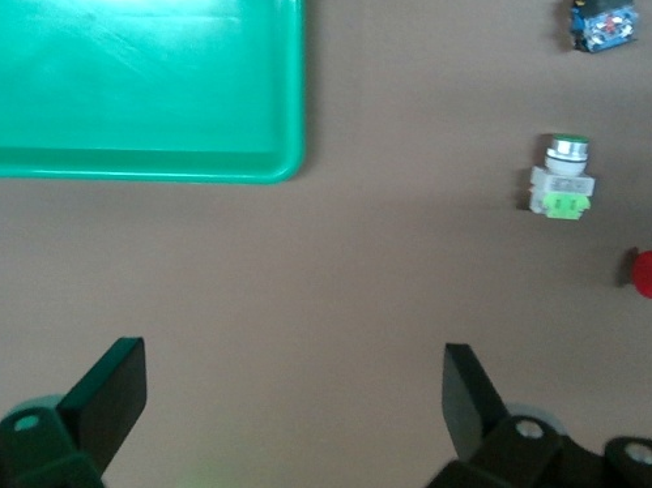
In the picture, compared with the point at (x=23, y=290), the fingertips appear lower.
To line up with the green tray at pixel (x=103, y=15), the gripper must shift left.
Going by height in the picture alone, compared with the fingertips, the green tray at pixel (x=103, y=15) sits higher.
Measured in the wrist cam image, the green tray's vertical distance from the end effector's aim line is 6.7 in up.
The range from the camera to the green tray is 15.5 in.
